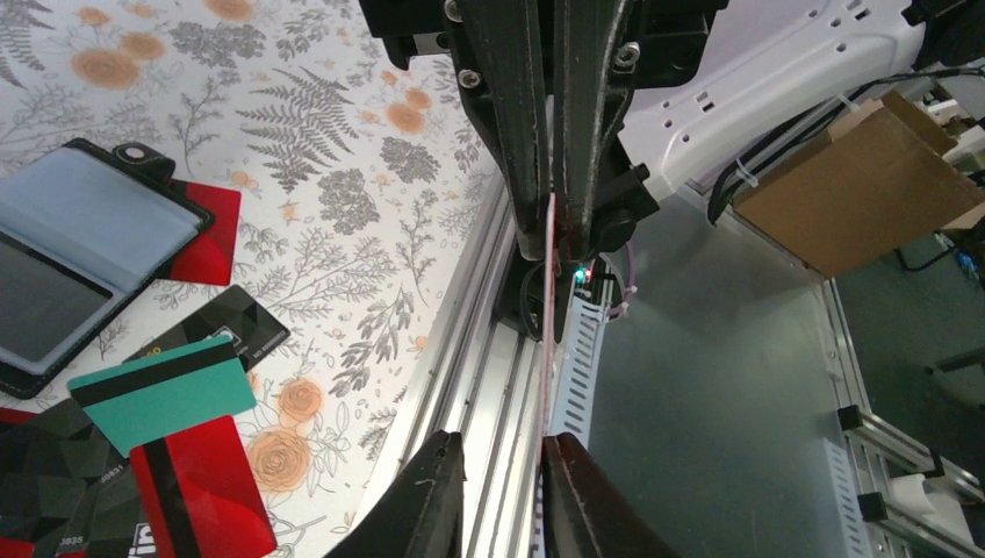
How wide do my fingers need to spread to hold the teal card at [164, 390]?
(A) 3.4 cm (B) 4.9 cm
B
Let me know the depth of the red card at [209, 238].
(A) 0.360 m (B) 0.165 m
A
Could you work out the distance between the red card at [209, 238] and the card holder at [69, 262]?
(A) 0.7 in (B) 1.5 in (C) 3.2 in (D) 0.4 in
C
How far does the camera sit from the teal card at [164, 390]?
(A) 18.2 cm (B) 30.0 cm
B
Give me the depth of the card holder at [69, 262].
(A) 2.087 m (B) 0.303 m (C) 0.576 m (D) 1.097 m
B
